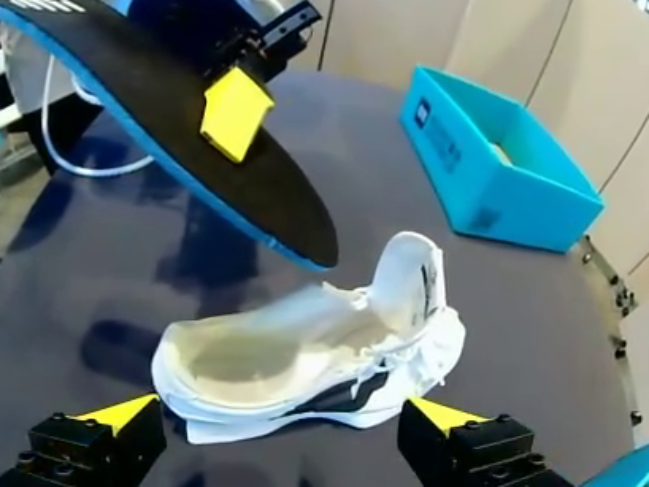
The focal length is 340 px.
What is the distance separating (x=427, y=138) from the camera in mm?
586

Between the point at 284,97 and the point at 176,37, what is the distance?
54.7cm

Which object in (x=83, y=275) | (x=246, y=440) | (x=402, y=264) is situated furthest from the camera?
(x=83, y=275)

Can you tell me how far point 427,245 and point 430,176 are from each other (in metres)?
0.42

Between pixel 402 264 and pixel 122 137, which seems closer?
pixel 402 264

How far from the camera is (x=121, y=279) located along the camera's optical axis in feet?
1.04

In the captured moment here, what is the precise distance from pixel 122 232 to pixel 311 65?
1.74 metres

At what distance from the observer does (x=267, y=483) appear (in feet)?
0.73

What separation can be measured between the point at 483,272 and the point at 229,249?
0.35 meters

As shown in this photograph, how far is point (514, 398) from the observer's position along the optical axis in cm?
32.5

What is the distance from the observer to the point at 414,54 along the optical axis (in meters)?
1.60

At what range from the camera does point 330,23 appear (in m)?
1.55

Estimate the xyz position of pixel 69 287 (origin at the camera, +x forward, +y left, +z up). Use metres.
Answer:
(0.294, 0.285, -0.043)

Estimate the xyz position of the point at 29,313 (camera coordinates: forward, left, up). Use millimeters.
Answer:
(258, 325, -69)

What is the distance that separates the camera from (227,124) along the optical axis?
0.419 ft

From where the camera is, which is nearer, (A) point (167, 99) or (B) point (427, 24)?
(A) point (167, 99)

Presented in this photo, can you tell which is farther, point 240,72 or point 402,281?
point 402,281

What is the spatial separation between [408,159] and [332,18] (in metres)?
1.41

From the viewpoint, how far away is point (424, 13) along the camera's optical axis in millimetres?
1418

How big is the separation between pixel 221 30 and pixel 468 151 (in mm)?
396

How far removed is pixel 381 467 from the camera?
252 mm

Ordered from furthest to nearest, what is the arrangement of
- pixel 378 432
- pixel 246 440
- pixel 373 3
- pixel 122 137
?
pixel 373 3
pixel 122 137
pixel 378 432
pixel 246 440

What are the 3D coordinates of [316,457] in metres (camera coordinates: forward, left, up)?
(0.248, 0.002, -0.185)
